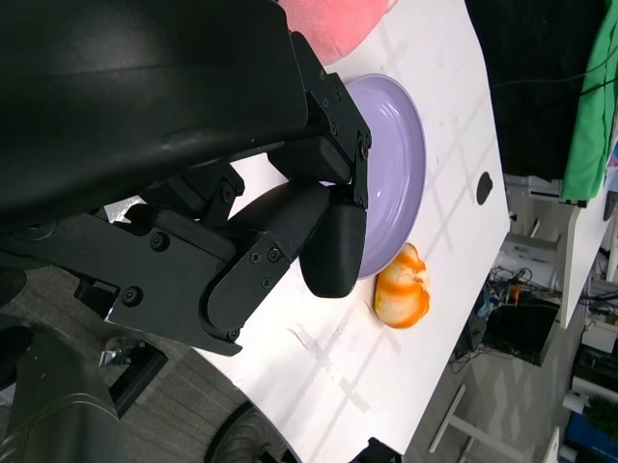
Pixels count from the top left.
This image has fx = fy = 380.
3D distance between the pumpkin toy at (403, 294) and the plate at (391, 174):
0.145 m
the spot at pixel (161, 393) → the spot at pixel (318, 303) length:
0.936 m
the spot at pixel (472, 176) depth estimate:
0.639 m
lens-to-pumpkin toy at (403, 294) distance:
0.462 m
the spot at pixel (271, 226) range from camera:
0.110 m
